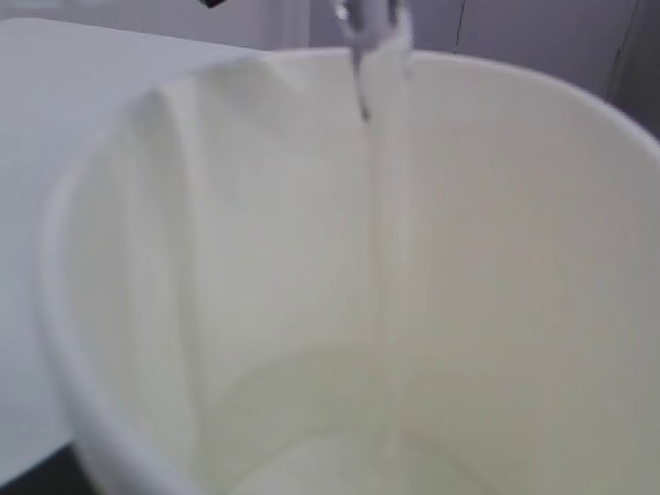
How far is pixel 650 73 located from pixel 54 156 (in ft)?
4.256

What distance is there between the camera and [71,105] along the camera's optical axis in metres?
0.487

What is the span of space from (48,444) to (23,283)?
102 mm

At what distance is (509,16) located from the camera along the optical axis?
134.7 cm

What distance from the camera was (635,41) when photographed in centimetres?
131.8

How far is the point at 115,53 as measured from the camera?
0.580 meters

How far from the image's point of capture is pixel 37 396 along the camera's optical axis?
269 mm

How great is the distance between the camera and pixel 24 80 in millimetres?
521

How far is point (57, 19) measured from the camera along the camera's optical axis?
26.63 inches

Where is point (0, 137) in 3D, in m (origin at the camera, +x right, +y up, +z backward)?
(-0.220, 0.074, -0.442)

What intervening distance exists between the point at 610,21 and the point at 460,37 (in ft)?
1.005

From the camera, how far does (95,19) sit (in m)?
0.725

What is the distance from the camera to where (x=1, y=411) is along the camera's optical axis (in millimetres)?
263

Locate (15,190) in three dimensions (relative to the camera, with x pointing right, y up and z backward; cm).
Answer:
(-18.6, 3.4, -39.0)

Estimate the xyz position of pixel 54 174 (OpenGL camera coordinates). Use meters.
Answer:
(-0.170, 0.046, -0.407)
